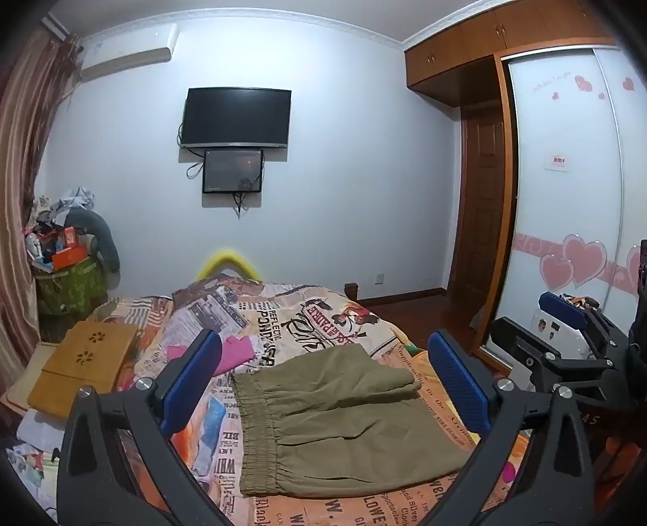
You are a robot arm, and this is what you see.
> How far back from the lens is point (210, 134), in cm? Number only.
131.5
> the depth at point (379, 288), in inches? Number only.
86.2
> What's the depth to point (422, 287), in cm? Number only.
241.1
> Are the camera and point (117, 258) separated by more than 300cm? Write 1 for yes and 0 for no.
0
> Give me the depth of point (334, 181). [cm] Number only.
177.0
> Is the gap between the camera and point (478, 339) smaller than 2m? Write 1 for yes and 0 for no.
1
